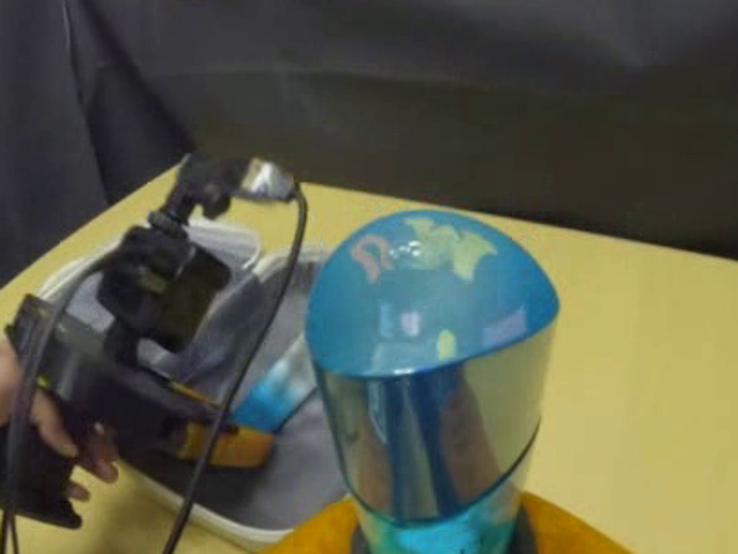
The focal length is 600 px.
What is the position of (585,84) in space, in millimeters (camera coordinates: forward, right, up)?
(626, 246, 255)

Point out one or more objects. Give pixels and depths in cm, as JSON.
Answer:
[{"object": "teal bottle", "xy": [434, 389], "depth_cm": 7.2}]

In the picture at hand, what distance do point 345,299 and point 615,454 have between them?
17.76 inches

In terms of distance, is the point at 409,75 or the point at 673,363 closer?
the point at 673,363

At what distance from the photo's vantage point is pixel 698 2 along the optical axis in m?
0.513

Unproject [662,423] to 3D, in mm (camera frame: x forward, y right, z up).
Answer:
(465, 255, -147)

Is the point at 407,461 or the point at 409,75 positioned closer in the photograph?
the point at 407,461

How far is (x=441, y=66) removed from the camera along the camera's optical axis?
2.244 ft

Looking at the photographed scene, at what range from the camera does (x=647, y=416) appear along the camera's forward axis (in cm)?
47.5

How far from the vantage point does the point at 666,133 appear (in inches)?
24.58

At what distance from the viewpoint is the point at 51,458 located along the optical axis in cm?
27.4

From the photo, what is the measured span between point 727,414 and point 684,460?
2.99 inches

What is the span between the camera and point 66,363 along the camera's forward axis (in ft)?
0.826

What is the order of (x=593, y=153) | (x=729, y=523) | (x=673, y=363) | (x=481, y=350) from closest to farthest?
1. (x=481, y=350)
2. (x=729, y=523)
3. (x=673, y=363)
4. (x=593, y=153)

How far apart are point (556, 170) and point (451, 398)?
2.314 ft

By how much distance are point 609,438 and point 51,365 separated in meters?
0.427

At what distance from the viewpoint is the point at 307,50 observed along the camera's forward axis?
743 mm

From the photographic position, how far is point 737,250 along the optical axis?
674 mm
